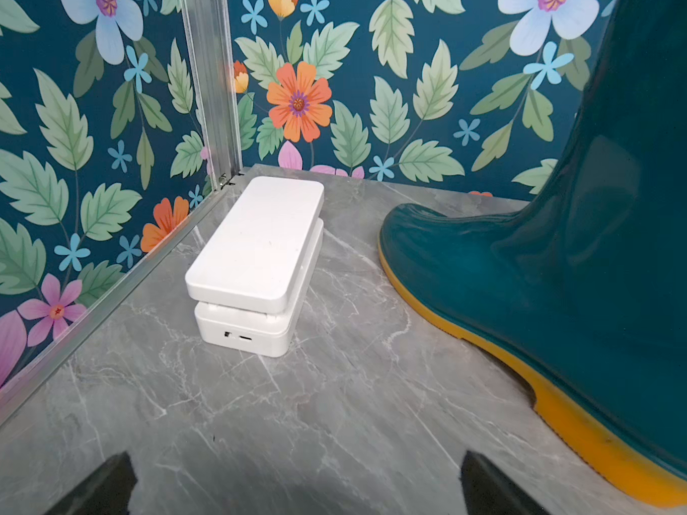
Q: How far away from the fingertips is the sole at (626, 468)? (in inches) A rough figure will do. Leave out the unit.
A: 7
Q: How far away from the fingertips is the boot at (629, 289)? (in inches) A rough figure will do. Leave out the unit.
A: 7
